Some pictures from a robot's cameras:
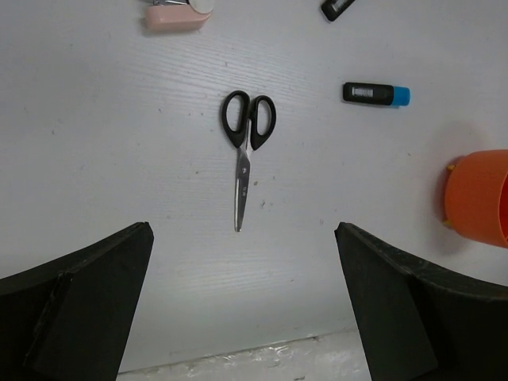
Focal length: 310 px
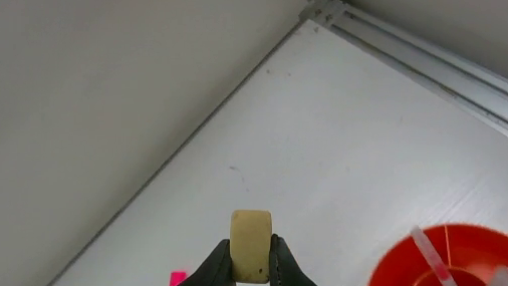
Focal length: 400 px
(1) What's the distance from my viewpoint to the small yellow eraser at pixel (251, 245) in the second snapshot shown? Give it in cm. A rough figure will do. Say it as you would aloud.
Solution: Thirteen centimetres
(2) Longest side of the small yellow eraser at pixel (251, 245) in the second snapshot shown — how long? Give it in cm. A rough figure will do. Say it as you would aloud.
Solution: Two centimetres
